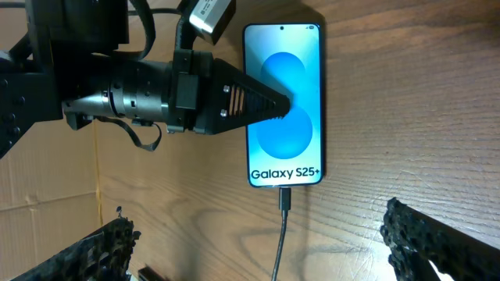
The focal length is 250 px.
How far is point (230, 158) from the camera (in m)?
0.362
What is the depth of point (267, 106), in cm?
23.1
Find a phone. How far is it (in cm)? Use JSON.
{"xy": [282, 46], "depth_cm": 24.5}
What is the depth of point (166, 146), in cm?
49.5
